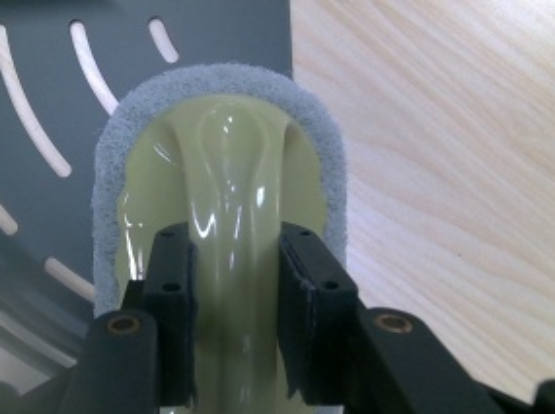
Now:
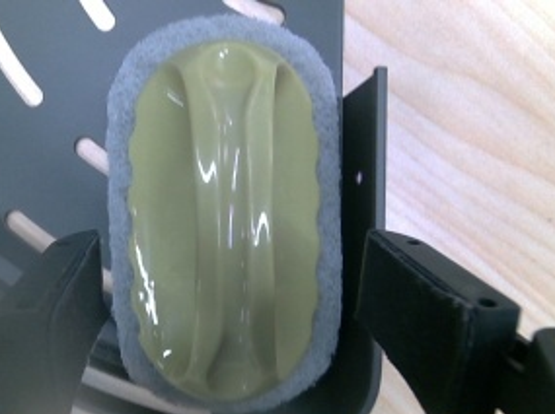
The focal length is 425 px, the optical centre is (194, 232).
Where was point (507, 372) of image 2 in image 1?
on the gripper
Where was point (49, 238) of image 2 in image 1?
[78, 278]
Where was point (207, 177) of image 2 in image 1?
[198, 233]
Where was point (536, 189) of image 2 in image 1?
[447, 231]
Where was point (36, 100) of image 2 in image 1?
[66, 172]
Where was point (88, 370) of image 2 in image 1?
hidden
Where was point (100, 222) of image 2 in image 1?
[116, 265]
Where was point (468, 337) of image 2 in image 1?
on the gripper
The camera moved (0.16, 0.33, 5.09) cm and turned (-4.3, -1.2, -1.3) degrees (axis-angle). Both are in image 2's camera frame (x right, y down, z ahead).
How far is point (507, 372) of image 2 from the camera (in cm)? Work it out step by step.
Match in image 1: it moves with the camera, so can't triangulate
Depth ≈ 6.8 cm
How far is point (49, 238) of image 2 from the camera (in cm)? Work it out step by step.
Match in image 1: (78, 278)
Lens distortion: small
Corrected for the turn = (78, 278) rotated by (4.3, 1.2, 1.3) degrees = (87, 243)
Disparity in x = 87 - 49 = 38 px
Pixels from centre = 87 - 194 = -107 px
Depth = (focal length * move right - pixels from centre * move ahead) / disparity = (425 * 0.16 - (-107) * 5.09) / 38 = (68 - (-544.63)) / 38 = 612.63 / 38 = 16.1 cm
